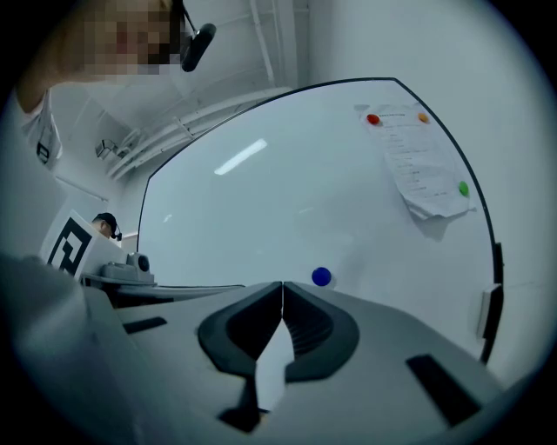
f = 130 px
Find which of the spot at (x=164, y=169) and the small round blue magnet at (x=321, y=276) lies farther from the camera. The spot at (x=164, y=169) sits farther back.
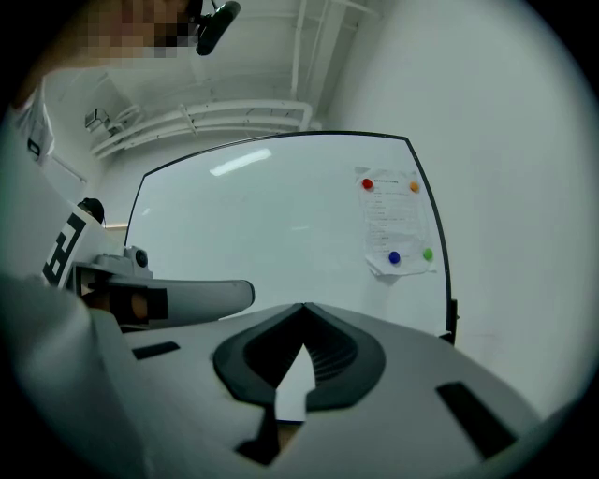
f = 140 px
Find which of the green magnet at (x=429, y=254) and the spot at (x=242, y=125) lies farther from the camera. The spot at (x=242, y=125) sits farther back.
